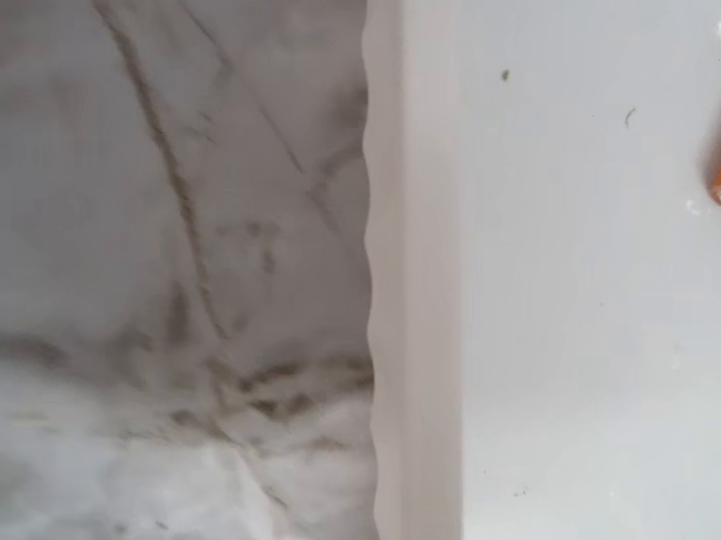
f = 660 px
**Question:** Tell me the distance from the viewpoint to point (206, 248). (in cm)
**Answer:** The camera is 16.0 cm from point (206, 248).

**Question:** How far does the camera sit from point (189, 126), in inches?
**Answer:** Its depth is about 6.3 in.

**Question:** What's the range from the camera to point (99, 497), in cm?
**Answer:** I'd estimate 15.8 cm.

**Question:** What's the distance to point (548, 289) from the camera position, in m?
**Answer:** 0.168 m.

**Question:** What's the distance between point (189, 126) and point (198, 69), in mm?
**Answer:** 12 mm

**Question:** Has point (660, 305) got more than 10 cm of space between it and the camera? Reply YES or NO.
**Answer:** YES

